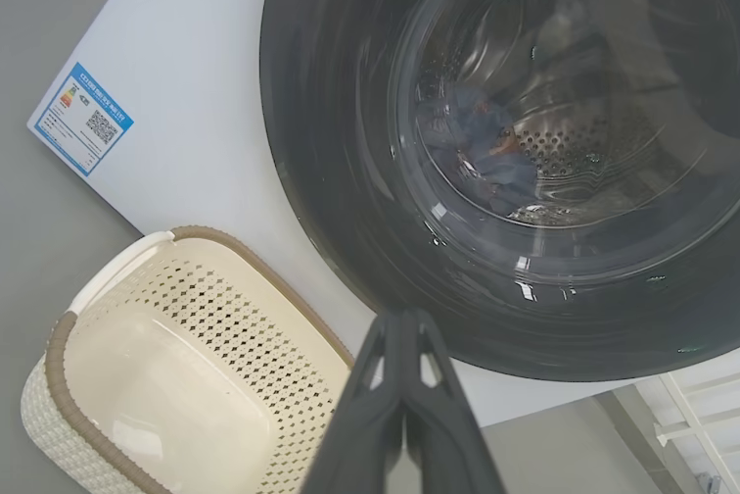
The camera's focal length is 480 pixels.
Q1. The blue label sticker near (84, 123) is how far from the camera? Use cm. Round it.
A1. 45 cm

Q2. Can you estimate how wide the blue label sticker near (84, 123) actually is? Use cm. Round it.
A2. 7 cm

